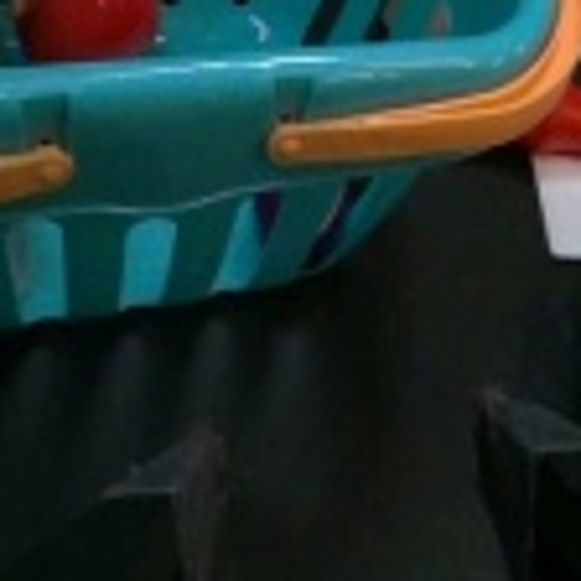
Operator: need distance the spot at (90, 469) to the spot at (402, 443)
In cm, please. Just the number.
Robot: 11.5
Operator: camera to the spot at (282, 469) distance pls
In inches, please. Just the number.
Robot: 11.7
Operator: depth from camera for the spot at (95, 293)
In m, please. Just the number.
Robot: 0.274
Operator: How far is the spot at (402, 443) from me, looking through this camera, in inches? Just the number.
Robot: 12.2
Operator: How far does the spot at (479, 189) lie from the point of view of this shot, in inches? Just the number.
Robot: 14.6
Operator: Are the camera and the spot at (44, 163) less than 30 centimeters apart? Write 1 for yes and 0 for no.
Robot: 1
